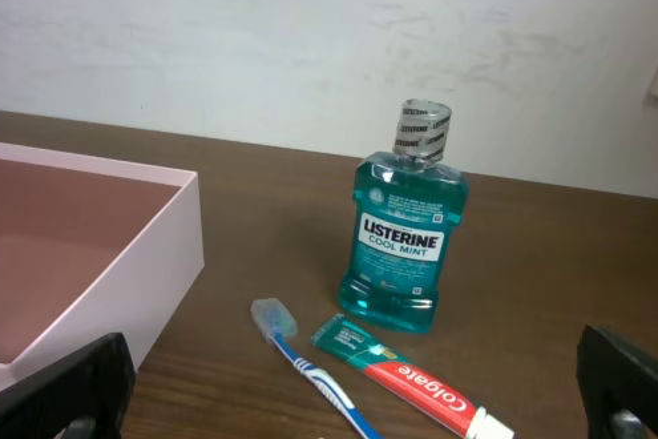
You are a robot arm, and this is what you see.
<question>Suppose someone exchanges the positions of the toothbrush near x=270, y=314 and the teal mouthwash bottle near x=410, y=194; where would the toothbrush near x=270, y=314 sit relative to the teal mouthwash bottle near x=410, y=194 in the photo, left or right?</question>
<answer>right</answer>
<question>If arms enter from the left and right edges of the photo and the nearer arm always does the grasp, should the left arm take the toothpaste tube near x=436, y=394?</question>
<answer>no</answer>
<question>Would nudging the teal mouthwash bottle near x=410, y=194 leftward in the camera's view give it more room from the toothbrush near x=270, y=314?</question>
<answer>no</answer>
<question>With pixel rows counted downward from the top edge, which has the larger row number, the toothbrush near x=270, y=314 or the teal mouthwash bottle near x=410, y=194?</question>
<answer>the toothbrush</answer>
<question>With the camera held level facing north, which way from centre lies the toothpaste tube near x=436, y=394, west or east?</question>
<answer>east</answer>
